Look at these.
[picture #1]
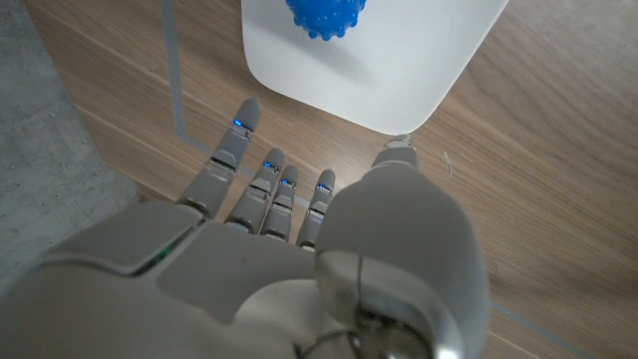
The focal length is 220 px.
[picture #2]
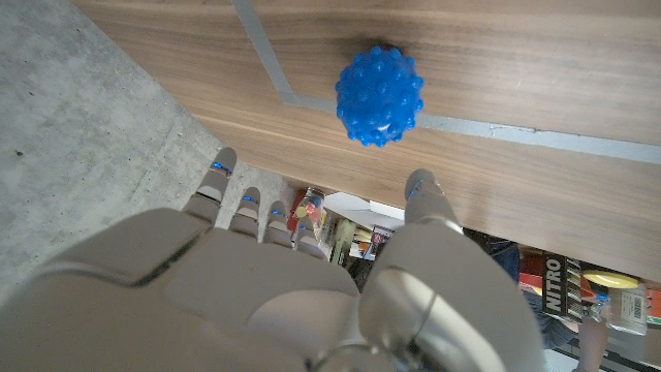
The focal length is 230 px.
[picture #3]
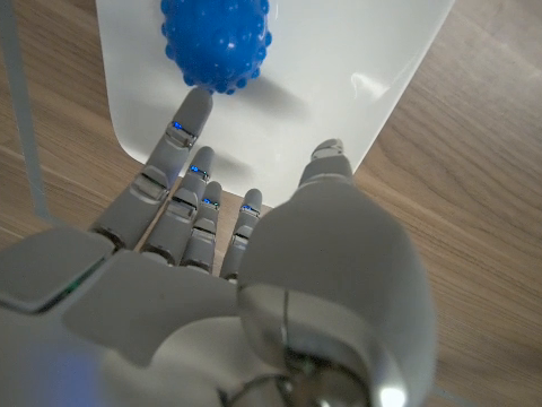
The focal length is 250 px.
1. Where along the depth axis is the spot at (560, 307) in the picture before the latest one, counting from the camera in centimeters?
44.0 cm
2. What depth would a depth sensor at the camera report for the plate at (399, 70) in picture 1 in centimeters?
20.8 cm
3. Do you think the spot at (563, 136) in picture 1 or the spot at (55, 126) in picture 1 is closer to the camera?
The spot at (563, 136) in picture 1
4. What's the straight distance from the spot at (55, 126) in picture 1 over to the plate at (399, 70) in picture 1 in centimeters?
61.0 cm
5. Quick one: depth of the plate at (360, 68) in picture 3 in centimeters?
17.4 cm
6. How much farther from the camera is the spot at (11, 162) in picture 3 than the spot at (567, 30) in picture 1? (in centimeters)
9.6 cm
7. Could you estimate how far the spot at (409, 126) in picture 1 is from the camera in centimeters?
23.8 cm
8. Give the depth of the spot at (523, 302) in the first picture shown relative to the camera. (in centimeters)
40.9 cm
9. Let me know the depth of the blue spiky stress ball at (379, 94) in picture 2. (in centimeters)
13.9 cm
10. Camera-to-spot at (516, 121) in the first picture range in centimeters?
22.0 cm
